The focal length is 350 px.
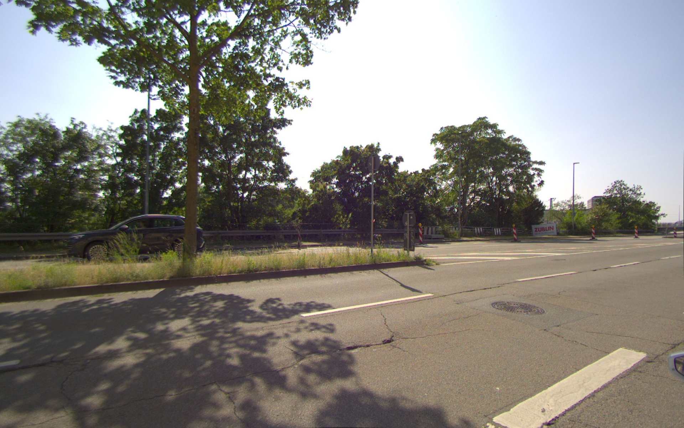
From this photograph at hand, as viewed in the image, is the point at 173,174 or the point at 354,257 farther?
the point at 173,174

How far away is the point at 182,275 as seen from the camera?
726cm

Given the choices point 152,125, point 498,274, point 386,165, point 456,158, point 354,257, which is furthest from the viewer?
point 456,158

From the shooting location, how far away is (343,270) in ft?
29.3

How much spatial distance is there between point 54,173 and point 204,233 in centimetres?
1005

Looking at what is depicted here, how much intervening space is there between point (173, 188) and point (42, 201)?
6.01 metres

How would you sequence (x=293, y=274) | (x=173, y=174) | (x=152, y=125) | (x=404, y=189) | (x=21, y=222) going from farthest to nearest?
1. (x=404, y=189)
2. (x=173, y=174)
3. (x=152, y=125)
4. (x=21, y=222)
5. (x=293, y=274)

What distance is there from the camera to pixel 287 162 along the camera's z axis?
27061 millimetres

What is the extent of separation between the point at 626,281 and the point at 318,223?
21012 millimetres

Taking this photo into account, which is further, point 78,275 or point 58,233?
point 58,233

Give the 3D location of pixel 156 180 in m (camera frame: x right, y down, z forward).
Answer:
(-11.02, -2.02, 20.57)

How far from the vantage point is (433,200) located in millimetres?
49334

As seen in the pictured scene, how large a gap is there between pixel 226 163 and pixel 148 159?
19.2 ft

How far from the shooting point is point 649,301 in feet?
20.6

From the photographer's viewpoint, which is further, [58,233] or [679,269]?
[58,233]

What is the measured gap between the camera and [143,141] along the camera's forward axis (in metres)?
19.5

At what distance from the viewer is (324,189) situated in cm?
2663

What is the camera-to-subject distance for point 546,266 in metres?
10.4

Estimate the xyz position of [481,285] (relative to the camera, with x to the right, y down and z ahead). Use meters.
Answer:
(2.85, 1.38, 7.29)

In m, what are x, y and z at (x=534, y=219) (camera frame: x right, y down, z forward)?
(29.24, 0.41, 54.05)

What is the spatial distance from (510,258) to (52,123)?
76.5 feet

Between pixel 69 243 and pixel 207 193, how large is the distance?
9.06m

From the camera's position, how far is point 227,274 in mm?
7720
